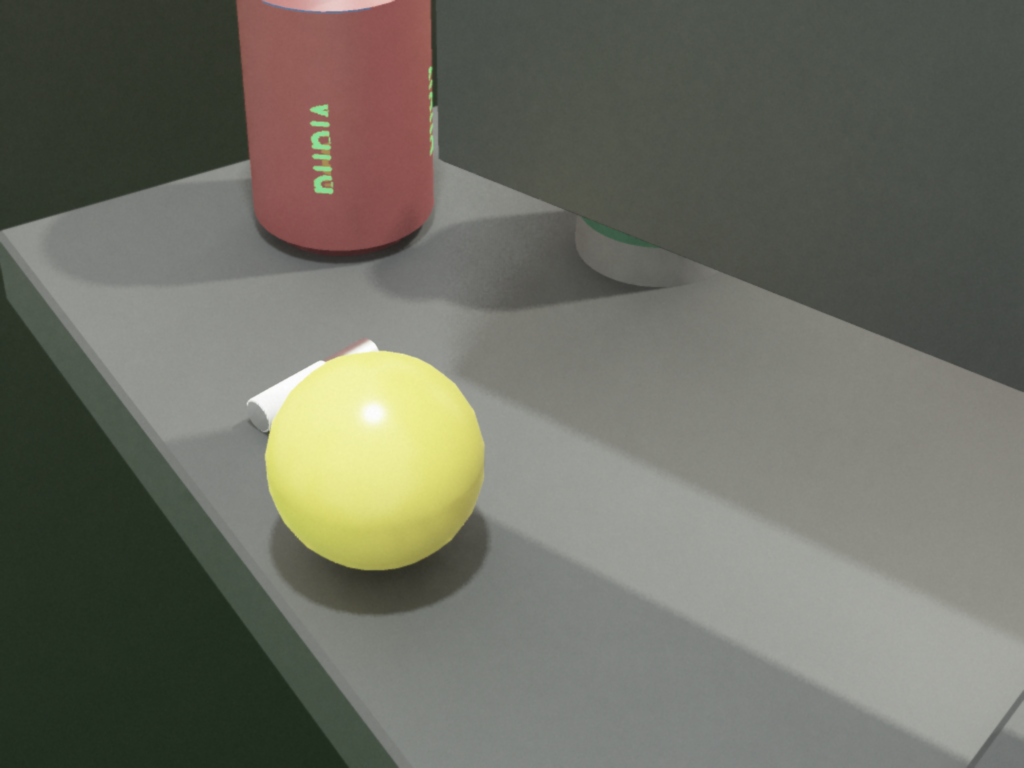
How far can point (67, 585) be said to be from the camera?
107.7 centimetres

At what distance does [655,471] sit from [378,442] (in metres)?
0.10

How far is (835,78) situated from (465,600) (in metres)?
0.17

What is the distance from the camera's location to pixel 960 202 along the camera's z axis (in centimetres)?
40.6

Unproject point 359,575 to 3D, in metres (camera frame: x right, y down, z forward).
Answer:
(-0.040, 0.050, 0.488)

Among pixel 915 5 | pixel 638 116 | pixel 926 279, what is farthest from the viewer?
pixel 638 116

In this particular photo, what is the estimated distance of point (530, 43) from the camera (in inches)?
18.13

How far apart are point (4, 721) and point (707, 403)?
2.268 feet

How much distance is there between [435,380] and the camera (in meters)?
0.47

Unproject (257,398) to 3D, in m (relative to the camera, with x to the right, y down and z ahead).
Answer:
(-0.073, 0.004, 0.532)

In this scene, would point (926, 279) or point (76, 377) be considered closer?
point (926, 279)

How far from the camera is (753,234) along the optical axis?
0.45 meters

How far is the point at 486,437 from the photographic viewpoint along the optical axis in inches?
21.07

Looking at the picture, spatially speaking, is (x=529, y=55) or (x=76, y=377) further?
(x=76, y=377)

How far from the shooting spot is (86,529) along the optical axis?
1063mm

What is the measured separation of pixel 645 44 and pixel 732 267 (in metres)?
0.06

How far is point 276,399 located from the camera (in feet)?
1.75

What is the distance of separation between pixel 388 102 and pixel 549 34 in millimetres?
131

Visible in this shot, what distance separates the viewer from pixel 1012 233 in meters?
0.40

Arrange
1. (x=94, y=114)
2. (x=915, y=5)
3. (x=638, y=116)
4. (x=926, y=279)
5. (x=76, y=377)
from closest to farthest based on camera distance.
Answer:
(x=915, y=5)
(x=926, y=279)
(x=638, y=116)
(x=76, y=377)
(x=94, y=114)

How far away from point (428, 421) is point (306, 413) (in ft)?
0.10

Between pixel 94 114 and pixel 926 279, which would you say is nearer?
pixel 926 279

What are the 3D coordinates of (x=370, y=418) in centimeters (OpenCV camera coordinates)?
(-3.5, 0.8, 45.5)
